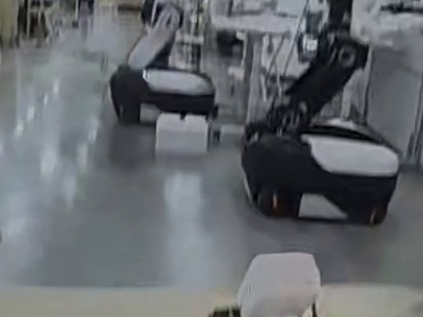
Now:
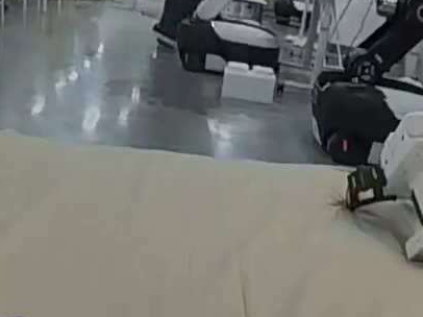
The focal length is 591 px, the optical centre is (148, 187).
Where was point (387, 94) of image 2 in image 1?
[313, 144]
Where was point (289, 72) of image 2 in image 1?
[226, 114]
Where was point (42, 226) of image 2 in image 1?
out of view
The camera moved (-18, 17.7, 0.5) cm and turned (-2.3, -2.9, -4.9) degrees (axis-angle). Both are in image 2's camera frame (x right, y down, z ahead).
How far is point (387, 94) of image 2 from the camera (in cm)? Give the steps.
Same point in image 1: (313, 144)
Lens distortion: too large to triangulate
Estimated depth ≈ 243.6 cm
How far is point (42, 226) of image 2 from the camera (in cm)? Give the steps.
Same point in image 1: out of view, so can't triangulate
Estimated depth ≈ 68.0 cm
